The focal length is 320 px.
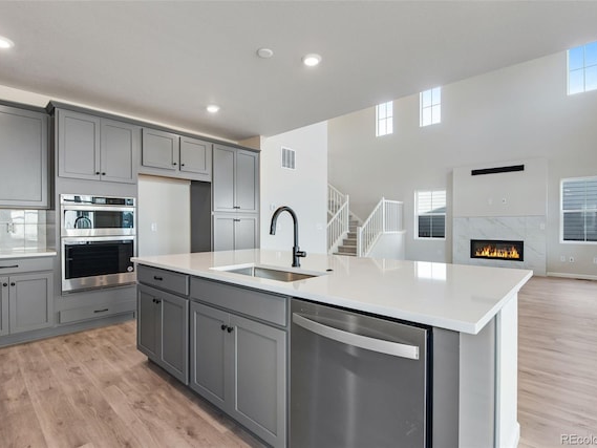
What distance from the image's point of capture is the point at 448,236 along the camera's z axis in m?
8.56

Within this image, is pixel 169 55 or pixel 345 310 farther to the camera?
pixel 169 55

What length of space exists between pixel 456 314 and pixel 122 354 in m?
2.90

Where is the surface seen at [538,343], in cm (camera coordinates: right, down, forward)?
(232, 116, 314)

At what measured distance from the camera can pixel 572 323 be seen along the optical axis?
12.3ft

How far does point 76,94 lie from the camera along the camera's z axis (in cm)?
350

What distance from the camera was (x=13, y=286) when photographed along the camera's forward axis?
2.99 metres

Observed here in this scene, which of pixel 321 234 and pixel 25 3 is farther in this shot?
pixel 321 234

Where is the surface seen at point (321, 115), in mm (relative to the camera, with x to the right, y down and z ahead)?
(312, -1463, 4347)

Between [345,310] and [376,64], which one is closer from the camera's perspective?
[345,310]

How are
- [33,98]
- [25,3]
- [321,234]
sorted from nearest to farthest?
1. [25,3]
2. [33,98]
3. [321,234]

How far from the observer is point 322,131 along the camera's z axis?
6945 mm

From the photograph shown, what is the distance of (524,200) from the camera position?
734 cm

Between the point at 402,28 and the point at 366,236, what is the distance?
5.76 meters

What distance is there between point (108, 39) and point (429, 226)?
840cm

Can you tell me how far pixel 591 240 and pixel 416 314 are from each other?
8.06 m

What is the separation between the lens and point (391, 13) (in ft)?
7.18

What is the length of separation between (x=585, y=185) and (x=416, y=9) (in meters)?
7.05

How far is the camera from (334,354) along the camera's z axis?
1.28 meters

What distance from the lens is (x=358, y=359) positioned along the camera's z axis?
1195mm

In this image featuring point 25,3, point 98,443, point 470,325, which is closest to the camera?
point 470,325

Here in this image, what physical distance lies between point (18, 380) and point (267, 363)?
2.15 meters

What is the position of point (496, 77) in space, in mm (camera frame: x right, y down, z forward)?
(4770, -3533, 7800)
